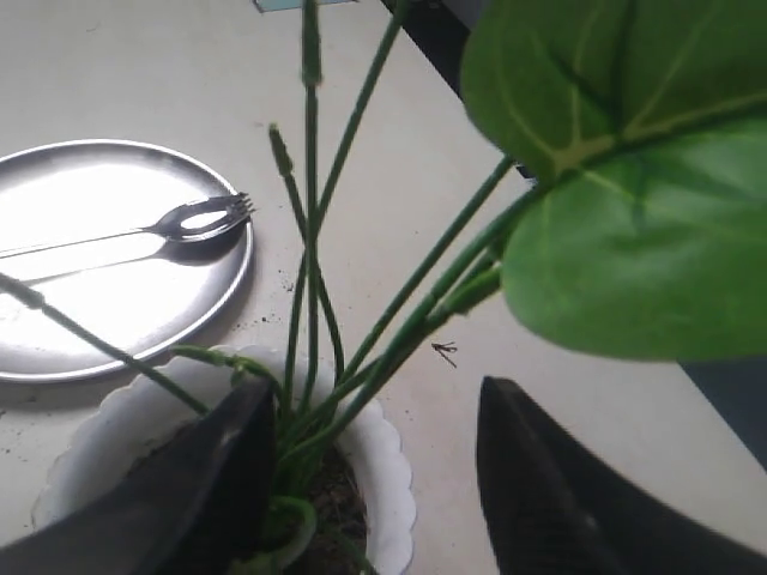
the plate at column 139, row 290 side relative to gripper (left/right) - left
